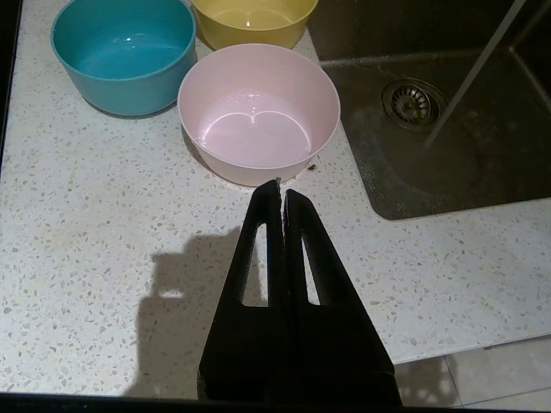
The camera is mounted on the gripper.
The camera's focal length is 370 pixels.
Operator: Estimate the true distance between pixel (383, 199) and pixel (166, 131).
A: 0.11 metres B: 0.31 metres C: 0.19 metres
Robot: C: 0.19 metres
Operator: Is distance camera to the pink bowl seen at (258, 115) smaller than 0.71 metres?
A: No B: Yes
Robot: B: Yes
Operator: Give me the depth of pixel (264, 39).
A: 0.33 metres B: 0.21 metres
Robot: A: 0.33 metres
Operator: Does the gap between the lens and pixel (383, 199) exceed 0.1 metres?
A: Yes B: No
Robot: A: Yes
